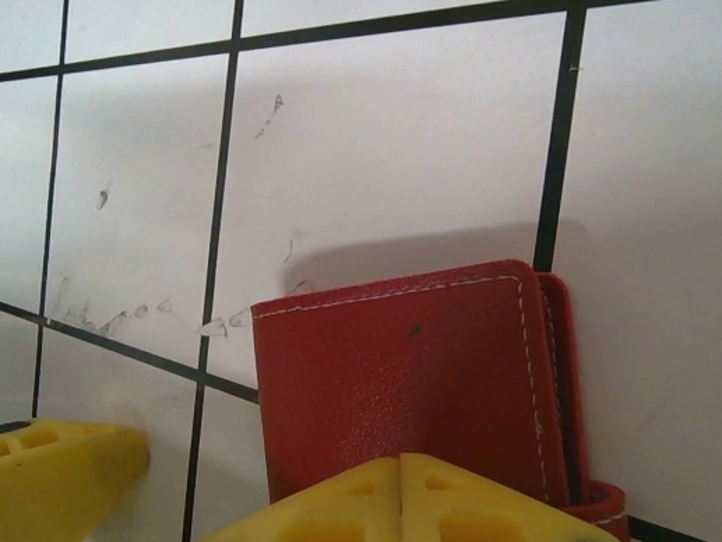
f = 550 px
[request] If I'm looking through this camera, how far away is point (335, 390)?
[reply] The camera is 0.118 m from point (335, 390).
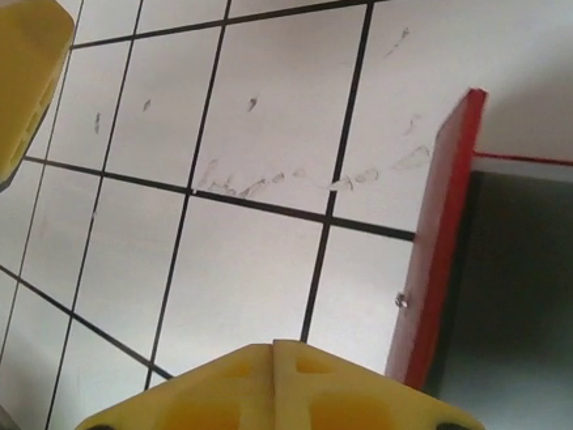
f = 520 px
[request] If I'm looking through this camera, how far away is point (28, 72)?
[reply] The camera is 0.167 m from point (28, 72).
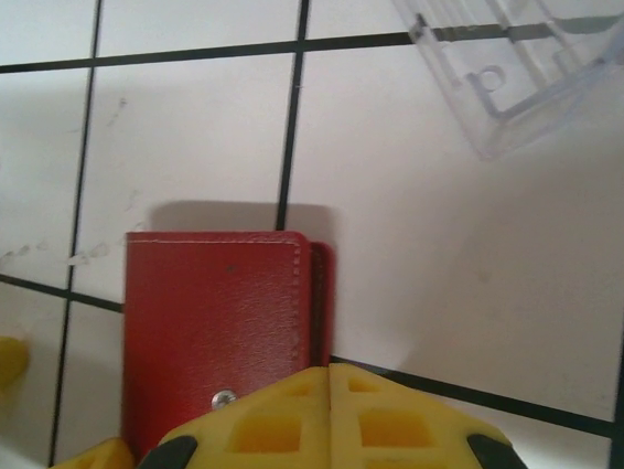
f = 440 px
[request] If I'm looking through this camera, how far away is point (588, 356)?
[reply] The camera is 0.107 m from point (588, 356).
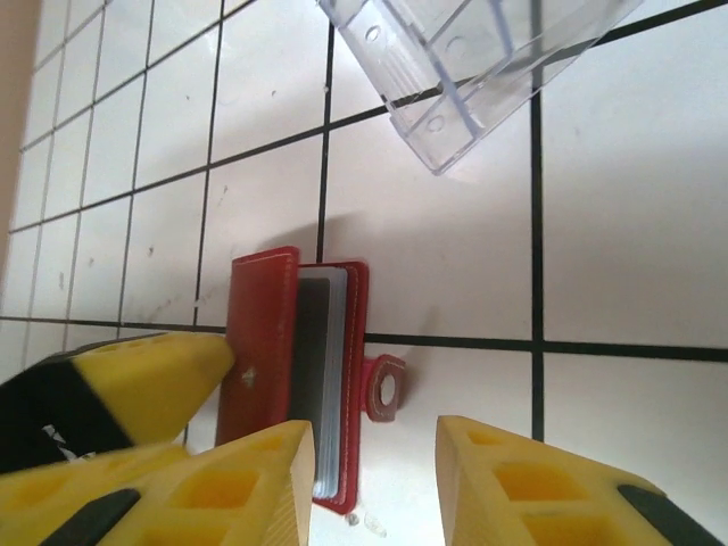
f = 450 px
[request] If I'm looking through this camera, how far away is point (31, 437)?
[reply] The camera is 0.168 m from point (31, 437).
